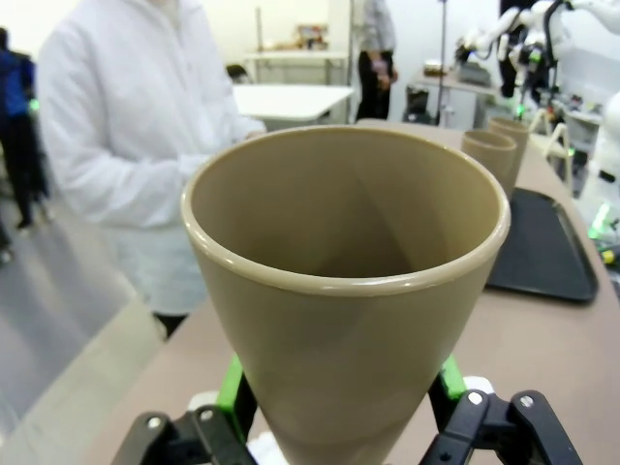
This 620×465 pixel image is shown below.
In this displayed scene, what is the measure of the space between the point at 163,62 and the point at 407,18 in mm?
2861

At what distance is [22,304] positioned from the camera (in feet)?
5.292

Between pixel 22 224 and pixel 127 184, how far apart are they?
2.712 meters

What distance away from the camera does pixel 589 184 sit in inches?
30.97

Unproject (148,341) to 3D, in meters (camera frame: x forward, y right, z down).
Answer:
(1.466, -0.739, 0.474)

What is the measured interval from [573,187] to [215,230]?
124.70 inches

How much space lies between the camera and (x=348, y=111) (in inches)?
130.99

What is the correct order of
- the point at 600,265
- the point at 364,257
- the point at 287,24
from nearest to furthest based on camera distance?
1. the point at 364,257
2. the point at 600,265
3. the point at 287,24

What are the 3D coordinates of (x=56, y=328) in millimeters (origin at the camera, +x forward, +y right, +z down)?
(1485, -1330, 477)

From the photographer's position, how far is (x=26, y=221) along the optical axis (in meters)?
2.269

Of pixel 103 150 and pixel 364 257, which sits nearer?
pixel 364 257

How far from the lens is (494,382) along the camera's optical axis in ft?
1.054

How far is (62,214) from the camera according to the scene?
97.39 inches

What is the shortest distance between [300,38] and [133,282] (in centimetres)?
458.2

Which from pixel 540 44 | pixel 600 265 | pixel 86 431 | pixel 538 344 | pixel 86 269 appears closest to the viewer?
pixel 538 344

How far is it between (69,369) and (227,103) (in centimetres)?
141.3

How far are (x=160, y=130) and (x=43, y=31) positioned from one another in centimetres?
425.1

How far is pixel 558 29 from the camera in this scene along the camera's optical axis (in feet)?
2.347

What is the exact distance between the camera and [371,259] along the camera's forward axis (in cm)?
13.2

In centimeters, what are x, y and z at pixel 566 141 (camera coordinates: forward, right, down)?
(151.9, 139.1, -52.2)

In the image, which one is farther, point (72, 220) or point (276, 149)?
point (72, 220)

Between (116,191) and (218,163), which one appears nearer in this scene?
(218,163)

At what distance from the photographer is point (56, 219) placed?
242.2 centimetres
